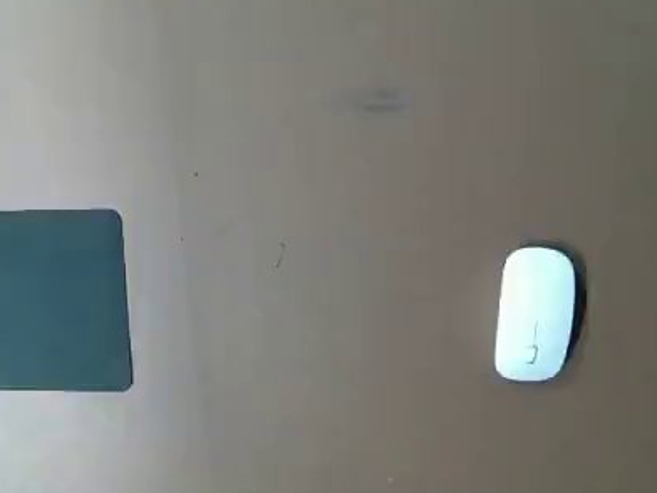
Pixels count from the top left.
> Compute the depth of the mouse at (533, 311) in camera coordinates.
roughly 0.529 m
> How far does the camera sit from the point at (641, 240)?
roughly 0.543 m
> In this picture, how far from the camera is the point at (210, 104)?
roughly 0.535 m
